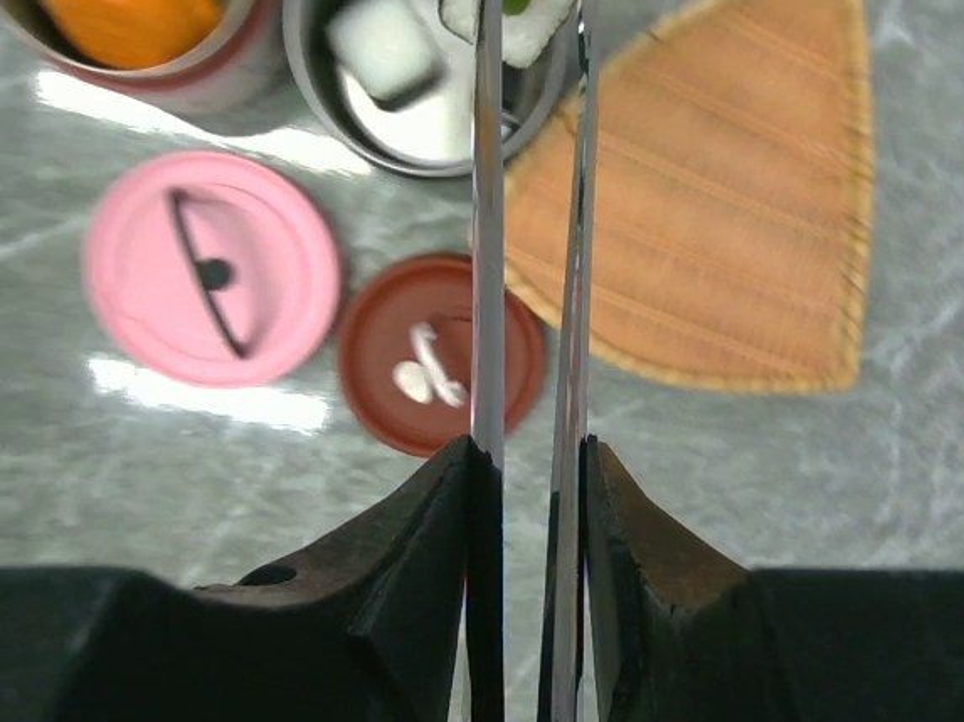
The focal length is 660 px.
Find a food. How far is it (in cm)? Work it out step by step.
Location: (379, 39)
Opposite edges: (351, 72), (420, 22)
Apparent span = √((420 − 351)² + (72 − 22)²) = 85 px
Physical span ≈ 4.2 cm
Depth = focal length × physical span ÷ apparent span = 660 × 4.2 ÷ 85 = 32.6 cm
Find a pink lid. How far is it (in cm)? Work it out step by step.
Location: (211, 261)
Opposite edges: (90, 229), (336, 311)
Apparent span = √((336 − 90)² + (311 − 229)²) = 259 px
Physical span ≈ 12.3 cm
Depth = focal length × physical span ÷ apparent span = 660 × 12.3 ÷ 259 = 31.3 cm
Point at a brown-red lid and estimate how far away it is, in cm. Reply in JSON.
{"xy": [406, 329], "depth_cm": 36.0}
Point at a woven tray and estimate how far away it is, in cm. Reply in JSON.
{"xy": [737, 164], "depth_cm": 37.2}
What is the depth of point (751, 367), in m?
0.383
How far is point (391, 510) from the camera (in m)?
0.100
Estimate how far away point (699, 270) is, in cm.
38.5
